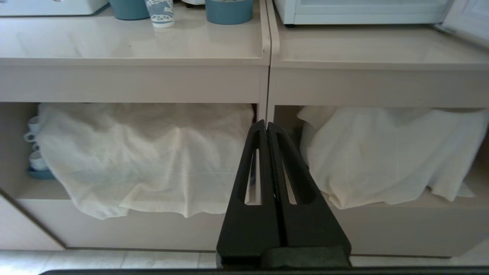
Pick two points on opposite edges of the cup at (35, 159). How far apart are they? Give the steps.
Real span: about 6.6 cm
Edges: (31, 153), (41, 170)
Apparent span = sqrt((41 - 31)^2 + (170 - 153)^2) = 20 px
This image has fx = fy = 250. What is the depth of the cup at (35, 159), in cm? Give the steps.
Distance from the camera = focal length * real span / apparent span = 250 * 6.6 / 20 = 82.5 cm
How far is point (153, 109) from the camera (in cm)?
80.9
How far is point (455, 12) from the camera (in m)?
0.502
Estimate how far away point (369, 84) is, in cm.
48.4
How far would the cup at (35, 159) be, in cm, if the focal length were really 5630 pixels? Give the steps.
Distance from the camera = focal length * real span / apparent span = 5630 * 6.6 / 20 = 1857.9 cm
